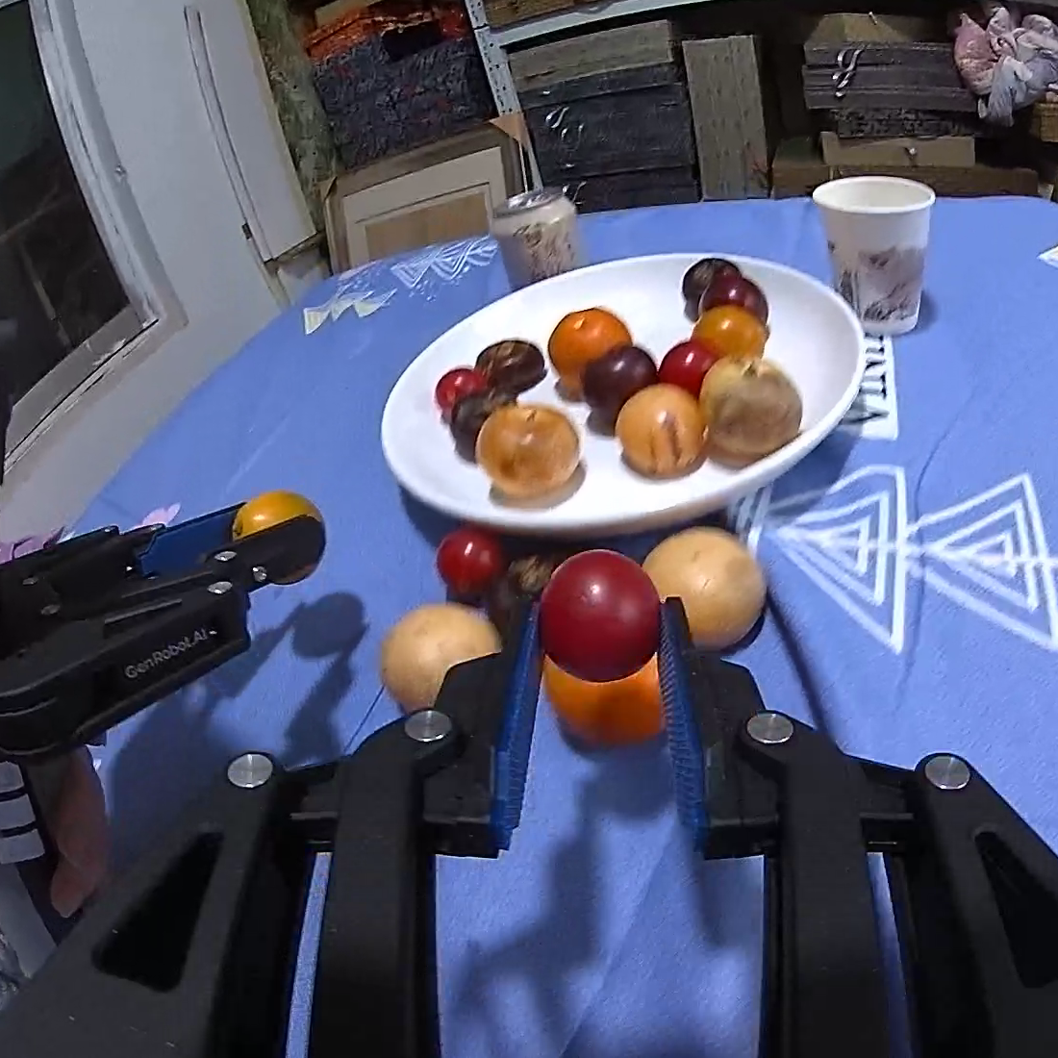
Using the paper cup at x=872, y=219 as the anchor, say whether the small orange fruit at x=584, y=332 is right or left of it in the image.
Left
What horizontal direction, left or right, takes the white plate at x=814, y=332 to the small orange fruit at x=584, y=332 in this picture?
Left
Using the white plate at x=814, y=332 as the baseline, is the red tomato at x=599, y=610 farther from the camera or closer to it?
Closer
